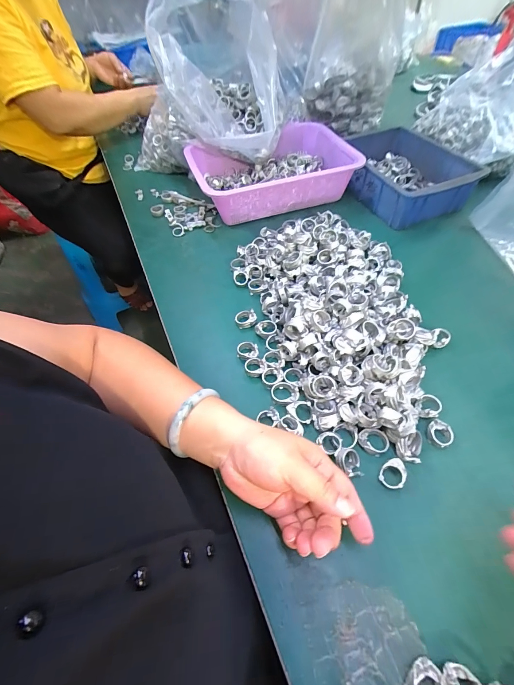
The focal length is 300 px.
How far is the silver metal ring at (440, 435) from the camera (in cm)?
32.3
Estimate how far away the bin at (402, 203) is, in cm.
59.6
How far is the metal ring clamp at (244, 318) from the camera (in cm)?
42.9
